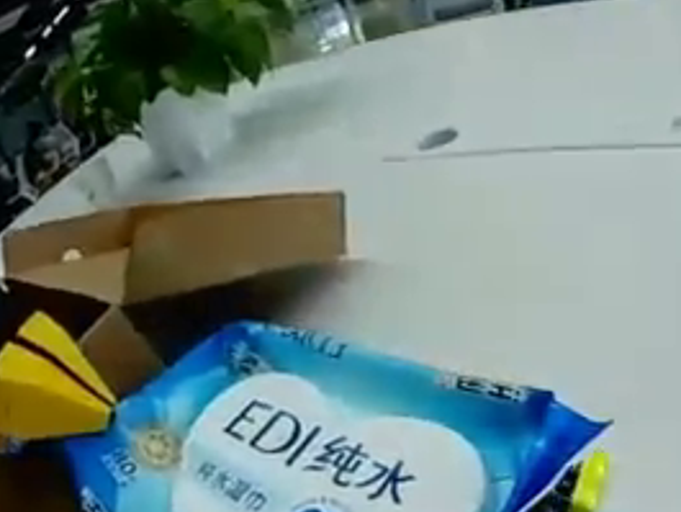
Q1. 200 cm — is the spot at 50,78 closer than that to the camera? Answer yes or no.
A1. Yes.

Q2. 10 cm — is the spot at 271,392 closer than that to the camera? Answer yes or no.
A2. No.

Q3. 100 cm — is the spot at 582,29 closer than that to the camera? Answer yes or no.
A3. Yes.

Q4. 10 cm — is the spot at 504,340 closer than that to the camera? Answer yes or no.
A4. No.

Q5. 70 cm — is the spot at 659,155 closer than that to the camera? Answer yes or no.
A5. Yes.

Q6. 170 cm — is the spot at 397,70 closer than that to the camera? Answer yes or no.
A6. Yes.

Q7. For this image, determine the depth of the spot at 661,191. Answer in centimeters. No need to be exact. Tell me briefly.
A7. The distance between the lens and the spot at 661,191 is 28 cm.

Q8. I'm wondering how far the spot at 582,29 is from the spot at 397,70. Answer in centimeters. No need to be exact. Tell me briefly.
A8. From the spot at 397,70 to the spot at 582,29 it is 29 cm.

